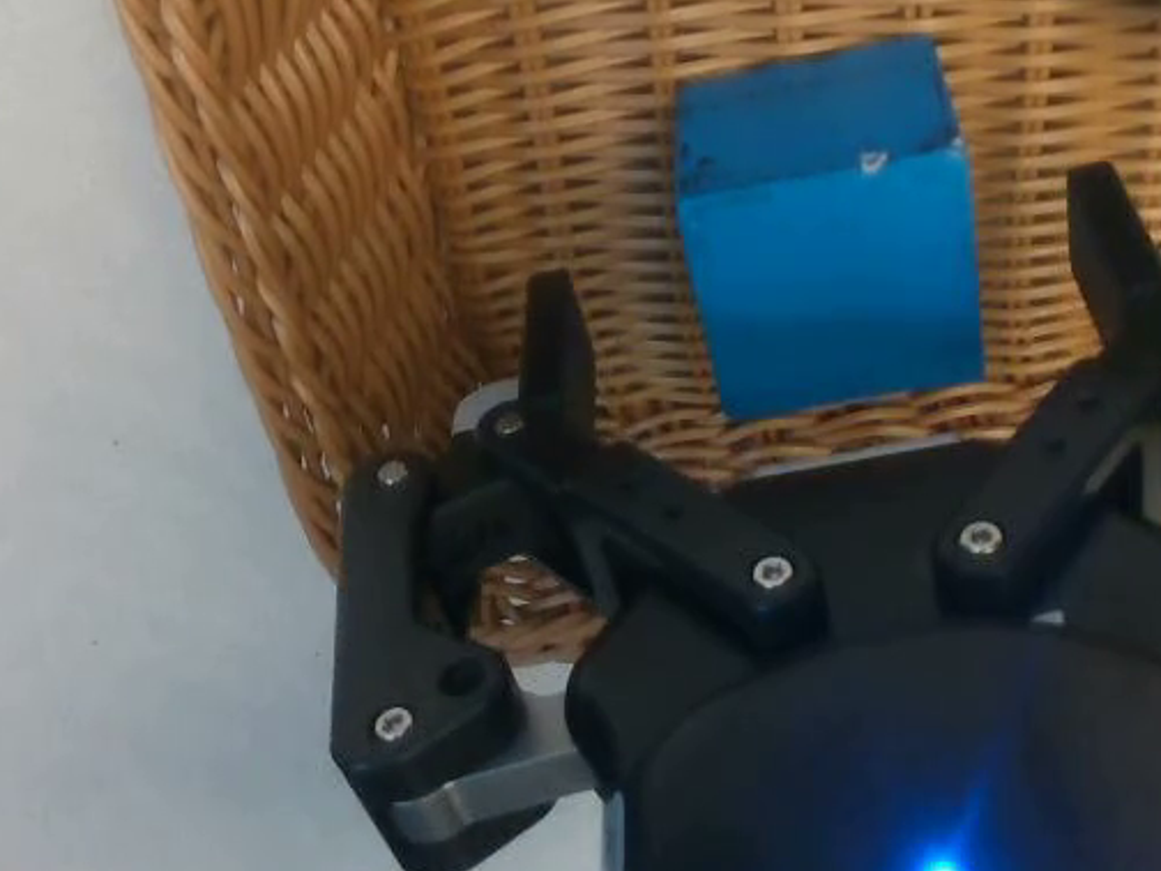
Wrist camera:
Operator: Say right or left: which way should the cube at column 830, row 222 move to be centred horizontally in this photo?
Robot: left
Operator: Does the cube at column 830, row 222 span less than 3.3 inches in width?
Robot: yes
